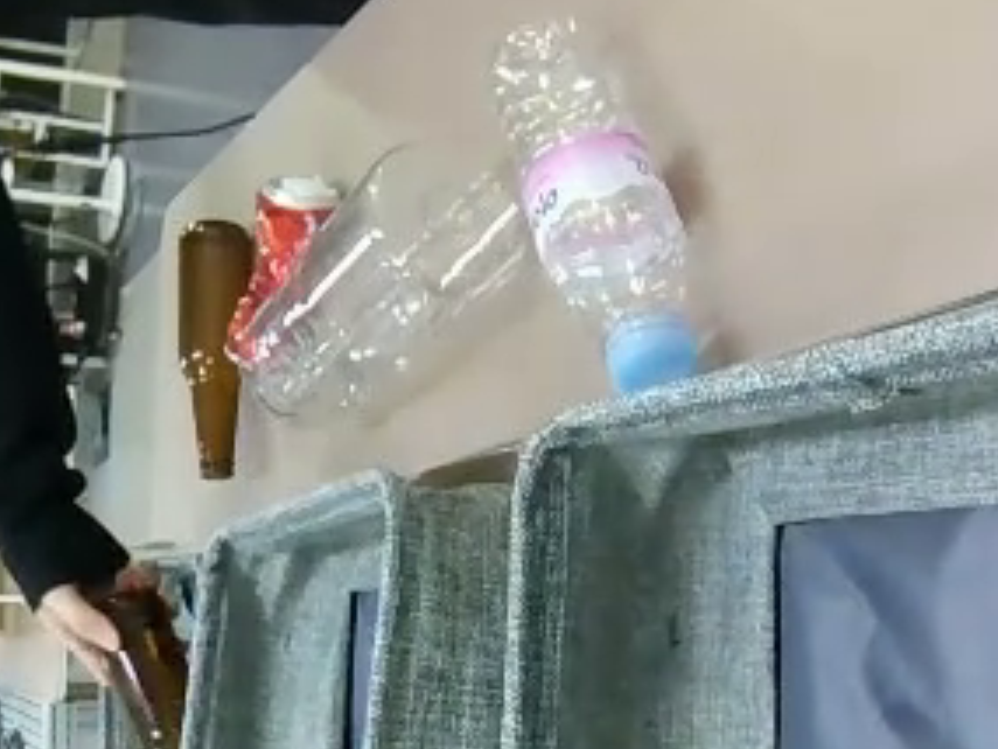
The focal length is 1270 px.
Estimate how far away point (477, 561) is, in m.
0.480
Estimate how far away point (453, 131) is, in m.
0.653
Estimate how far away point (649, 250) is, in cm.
45.0
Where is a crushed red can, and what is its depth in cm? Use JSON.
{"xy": [299, 201], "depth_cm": 80.4}
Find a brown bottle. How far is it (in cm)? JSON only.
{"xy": [215, 246], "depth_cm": 94.0}
